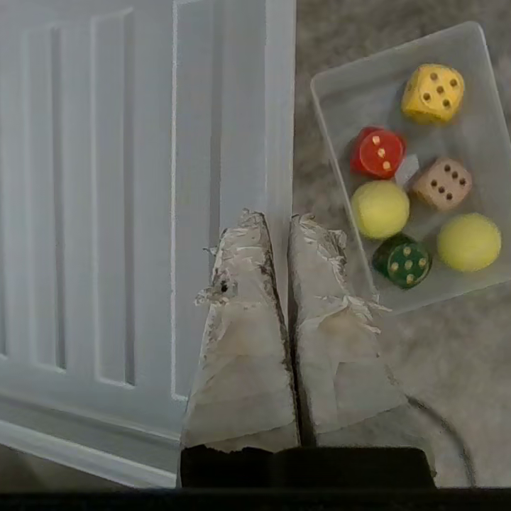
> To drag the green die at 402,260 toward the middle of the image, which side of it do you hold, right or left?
left
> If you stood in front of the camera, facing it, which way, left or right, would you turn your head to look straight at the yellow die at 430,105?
left
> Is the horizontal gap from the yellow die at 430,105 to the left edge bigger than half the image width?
yes
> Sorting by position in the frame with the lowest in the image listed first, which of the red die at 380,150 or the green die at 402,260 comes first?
the green die
